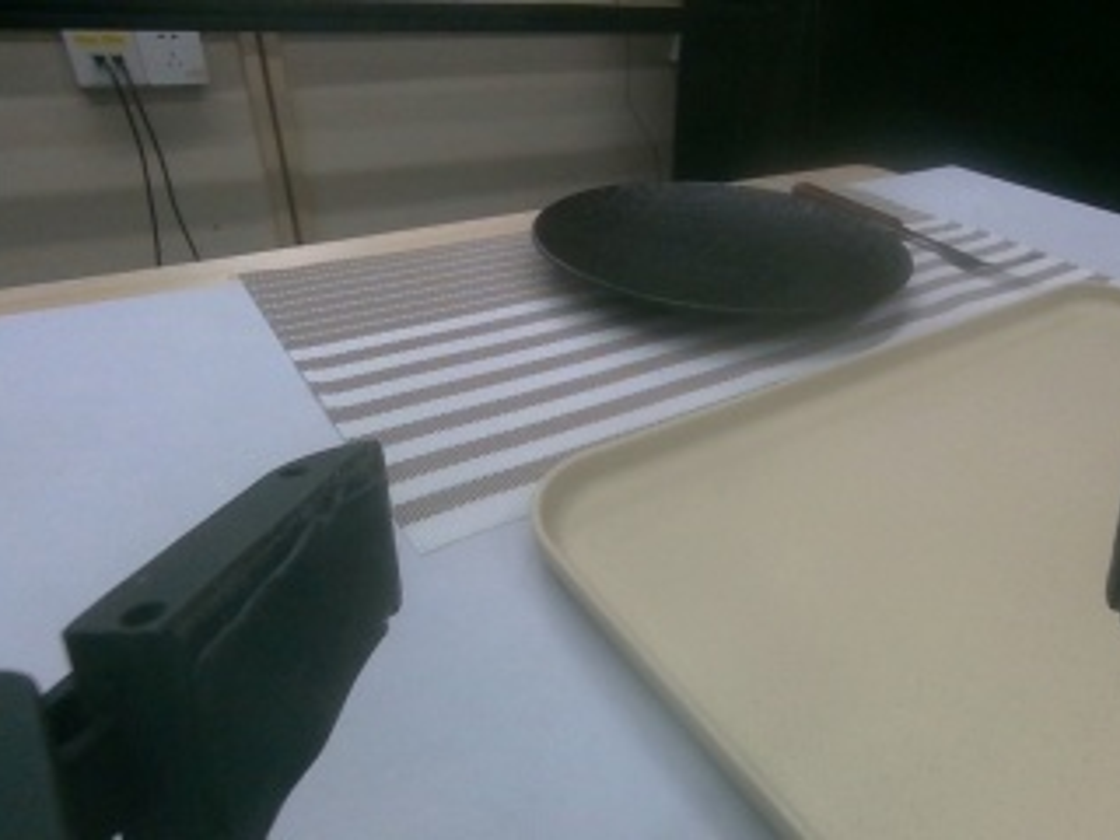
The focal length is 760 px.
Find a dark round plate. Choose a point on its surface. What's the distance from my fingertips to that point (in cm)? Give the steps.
Where the fingertips would meet: pixel (740, 470), depth ≈ 11.4 cm
Dark round plate: pixel (722, 246), depth ≈ 45.6 cm
Forward = object depth - fingertip depth = 45.6 - 11.4 = 34.2 cm
Right of the fingertips ≈ 1.8 cm
Down from the fingertips ≈ -11.2 cm
Straight-line distance = sqrt(forward^2 + right^2 + down^2) = sqrt(34.2^2 + 1.8^2 + (-11.2)^2) = 36.0 cm
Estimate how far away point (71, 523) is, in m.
0.232
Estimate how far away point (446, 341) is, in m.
0.347
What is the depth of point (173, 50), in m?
1.168
